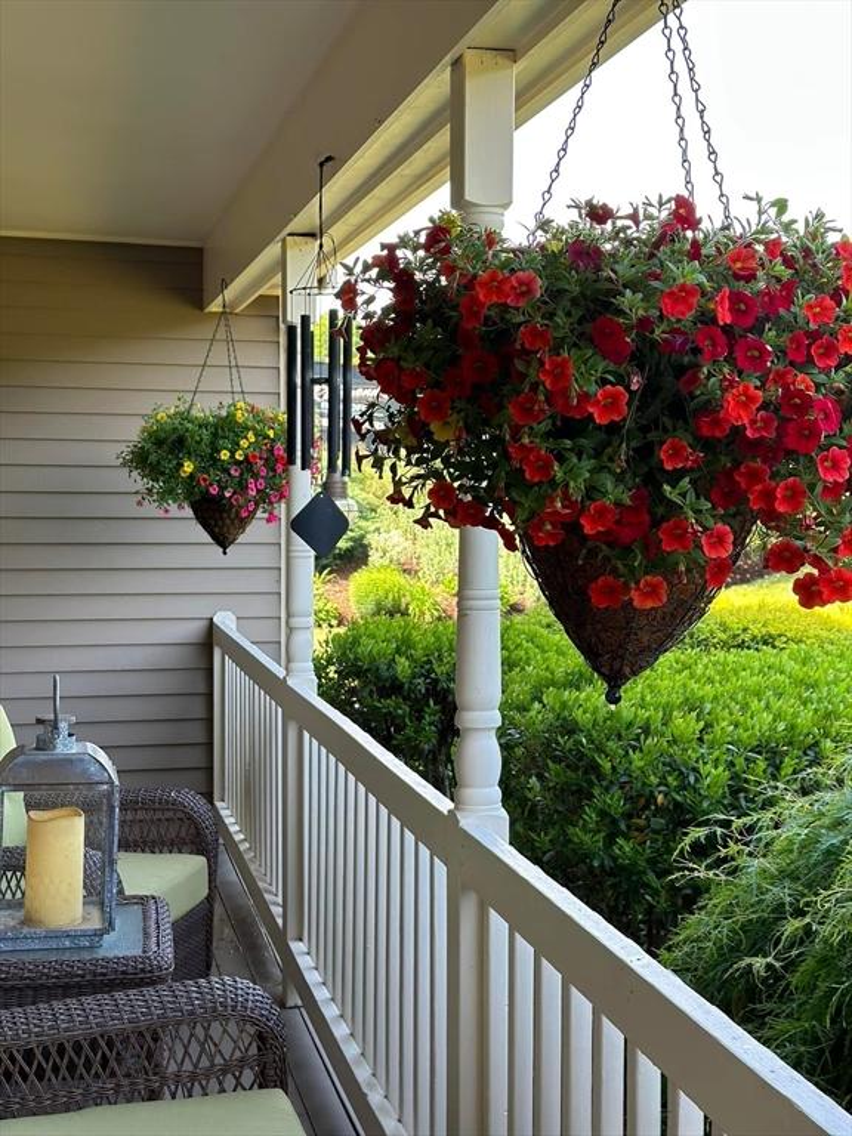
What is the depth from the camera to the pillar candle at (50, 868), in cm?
270.5
